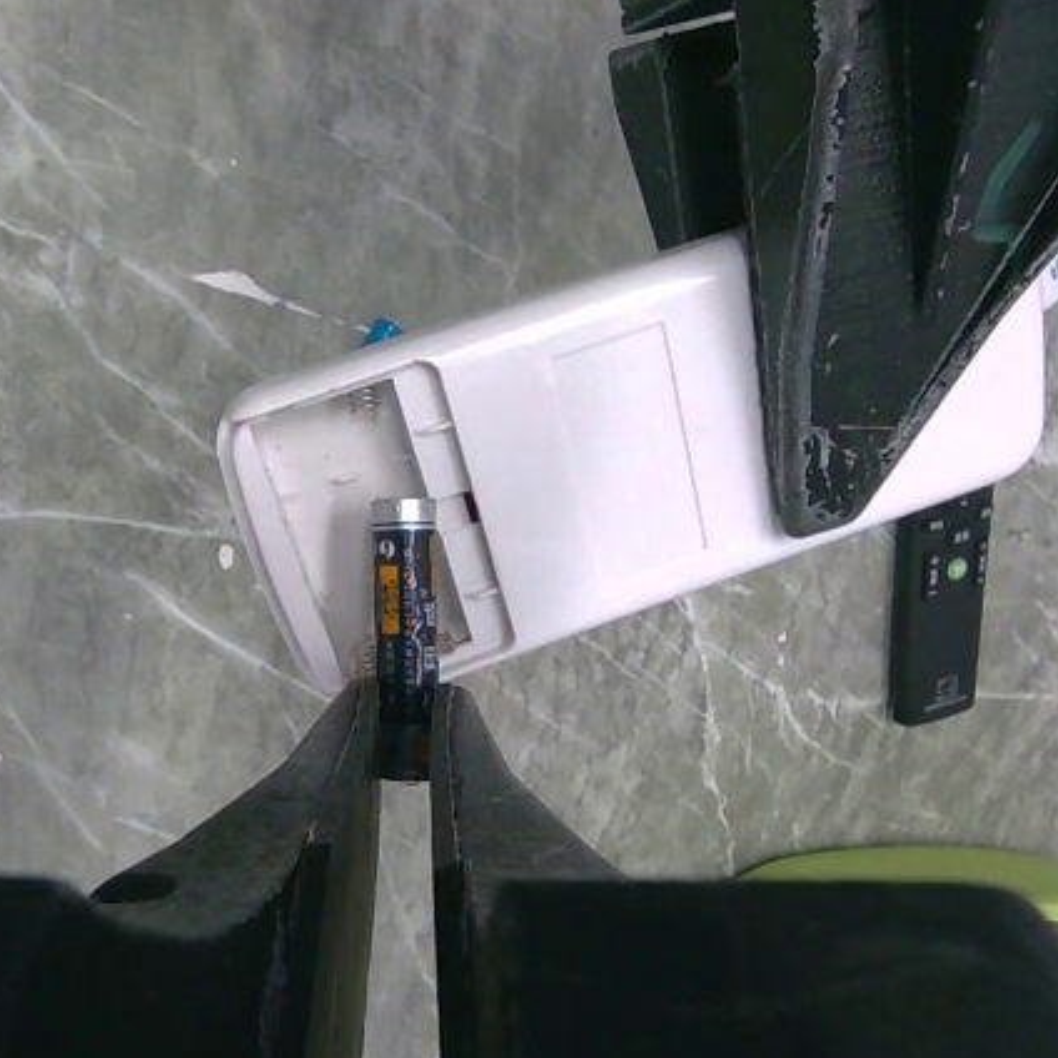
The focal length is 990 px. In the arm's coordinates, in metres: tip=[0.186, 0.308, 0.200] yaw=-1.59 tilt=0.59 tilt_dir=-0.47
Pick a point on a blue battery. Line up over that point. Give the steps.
Blue battery: at (405, 630)
Spot straight below the gripper: (268, 449)
Error right in the image ≈ 0.000 m
Error up in the image ≈ 0.014 m, after correcting for the viewing angle (in raw pixels, the point is below the landing spot)
Image right, in the arm's axes = (cos(yaw), sin(yaw)) = (cos(-1.59), sin(-1.59)) = (-0.019, -1.000)
Image up, in the arm's axes = (-sin(yaw), cos(yaw)) = (1.000, -0.019)
Move = error right × image right + error up × image up = 0.000 × (-0.019, -1.000) + 0.014 × (1.000, -0.019) = (0.014, 0.000) m
Target = tip + move = (0.186, 0.308) + (0.014, 0.000) = (0.200, 0.308) m
Length of the move = √(0.014² + 0.000²) = 0.014 m
Already lined up (within 0.02 m)? 0.014 < 0.02, so yes
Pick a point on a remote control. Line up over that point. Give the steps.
Remote control: at (625, 467)
Spot straight below the gripper: (268, 449)
Error right in the image ≈ 0.037 m
Error up in the image ≈ 0.034 m
Image right, in the arm's axes = (cos(yaw), sin(yaw)) = (cos(-1.59), sin(-1.59)) = (-0.019, -1.000)
Image up, in the arm's axes = (-sin(yaw), cos(yaw)) = (1.000, -0.019)
Move = error right × image right + error up × image up = 0.037 × (-0.019, -1.000) + 0.034 × (1.000, -0.019) = (0.033, -0.038) m
Target = tip + move = (0.186, 0.308) + (0.033, -0.038) = (0.219, 0.270) m
Length of the move = √(0.033² + (-0.038)²) = 0.050 m
Already lined up (within 0.02 m)? 0.050 ≥ 0.02, so no
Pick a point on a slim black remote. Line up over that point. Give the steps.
Slim black remote: at (941, 605)
Spot straight below the gripper: (268, 449)
Error right in the image ≈ 0.270 m
Error up in the image ≈ -0.080 m
Image right, in the arm's axes = (cos(yaw), sin(yaw)) = (cos(-1.59), sin(-1.59)) = (-0.019, -1.000)
Image up, in the arm's axes = (-sin(yaw), cos(yaw)) = (1.000, -0.019)
Move = error right × image right + error up × image up = 0.270 × (-0.019, -1.000) + (-0.080) × (1.000, -0.019) = (-0.085, -0.268) m
Target = tip + move = (0.186, 0.308) + (-0.085, -0.268) = (0.101, 0.040) m
Length of the move = √((-0.085)² + (-0.268)²) = 0.281 m
Already lined up (within 0.02 m)? 0.281 ≥ 0.02, so no
